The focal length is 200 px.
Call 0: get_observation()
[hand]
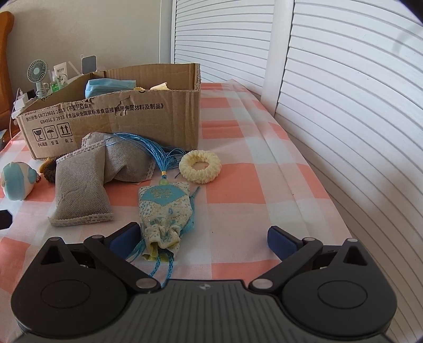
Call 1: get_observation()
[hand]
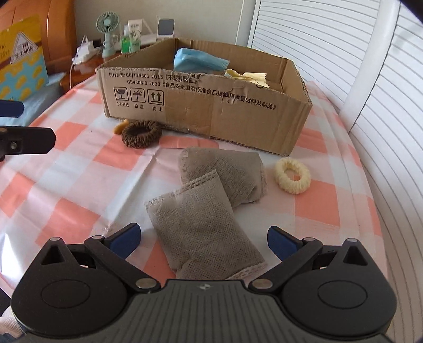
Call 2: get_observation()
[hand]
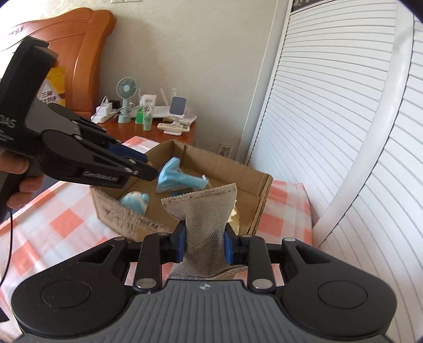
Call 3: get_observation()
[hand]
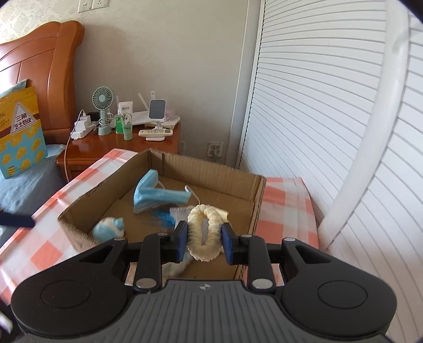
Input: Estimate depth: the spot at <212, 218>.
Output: 15.6 centimeters
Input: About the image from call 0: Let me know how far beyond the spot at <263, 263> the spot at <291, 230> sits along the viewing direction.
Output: 2.2 centimeters
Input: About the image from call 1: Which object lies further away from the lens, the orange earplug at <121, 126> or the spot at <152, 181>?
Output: the orange earplug at <121, 126>
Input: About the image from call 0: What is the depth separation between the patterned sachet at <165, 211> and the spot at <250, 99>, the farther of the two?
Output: 23.9 centimeters
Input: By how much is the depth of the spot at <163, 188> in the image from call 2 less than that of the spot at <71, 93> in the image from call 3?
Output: 30.7 centimeters
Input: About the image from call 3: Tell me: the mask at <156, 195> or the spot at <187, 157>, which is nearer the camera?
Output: the mask at <156, 195>
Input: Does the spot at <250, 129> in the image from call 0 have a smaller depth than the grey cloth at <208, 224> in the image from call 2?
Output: nope
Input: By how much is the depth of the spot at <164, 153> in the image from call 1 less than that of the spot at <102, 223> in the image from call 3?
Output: 3.7 centimeters
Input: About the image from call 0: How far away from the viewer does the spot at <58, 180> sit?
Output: 15.6 centimeters
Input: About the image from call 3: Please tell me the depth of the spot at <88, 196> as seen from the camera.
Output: 26.7 centimeters
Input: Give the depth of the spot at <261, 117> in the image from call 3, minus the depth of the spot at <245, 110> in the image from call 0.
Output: 43.9 centimeters
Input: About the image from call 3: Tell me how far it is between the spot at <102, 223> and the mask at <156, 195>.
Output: 9.3 centimeters
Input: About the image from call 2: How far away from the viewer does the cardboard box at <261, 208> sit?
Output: 30.8 centimeters
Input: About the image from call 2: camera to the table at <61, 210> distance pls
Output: 30.3 centimeters
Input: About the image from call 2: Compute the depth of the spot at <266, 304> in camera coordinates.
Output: 4.9 centimeters
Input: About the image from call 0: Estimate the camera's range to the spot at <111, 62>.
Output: 78.4 centimeters
